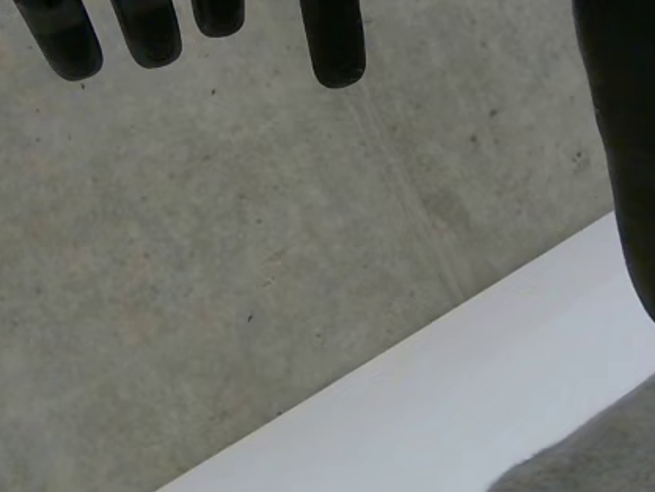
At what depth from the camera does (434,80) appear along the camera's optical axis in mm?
673

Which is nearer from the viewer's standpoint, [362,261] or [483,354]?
[483,354]

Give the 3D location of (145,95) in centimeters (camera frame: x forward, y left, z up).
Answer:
(60.1, 17.8, 14.8)

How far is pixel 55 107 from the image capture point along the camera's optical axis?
0.582 meters

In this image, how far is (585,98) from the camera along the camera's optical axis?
2.358 ft

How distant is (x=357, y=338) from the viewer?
65.0cm

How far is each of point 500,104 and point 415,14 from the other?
0.454ft

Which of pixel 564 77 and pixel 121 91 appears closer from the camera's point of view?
pixel 121 91

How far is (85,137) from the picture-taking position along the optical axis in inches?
23.16

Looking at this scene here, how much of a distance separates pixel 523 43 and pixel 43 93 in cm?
51.8

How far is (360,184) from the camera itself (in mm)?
652

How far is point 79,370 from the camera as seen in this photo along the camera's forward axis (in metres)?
0.586

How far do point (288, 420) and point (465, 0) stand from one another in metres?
0.492

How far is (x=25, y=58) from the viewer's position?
576 millimetres

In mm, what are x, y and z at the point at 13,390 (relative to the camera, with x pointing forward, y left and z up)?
(573, 290, -133)

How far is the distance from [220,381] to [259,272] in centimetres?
11.4

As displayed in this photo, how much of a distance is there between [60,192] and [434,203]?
0.380 metres

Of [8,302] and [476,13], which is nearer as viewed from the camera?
[8,302]

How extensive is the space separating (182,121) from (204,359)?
23.6cm

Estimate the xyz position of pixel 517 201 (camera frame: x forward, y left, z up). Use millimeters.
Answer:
(696, -216, 50)

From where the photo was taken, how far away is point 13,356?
22.55 inches
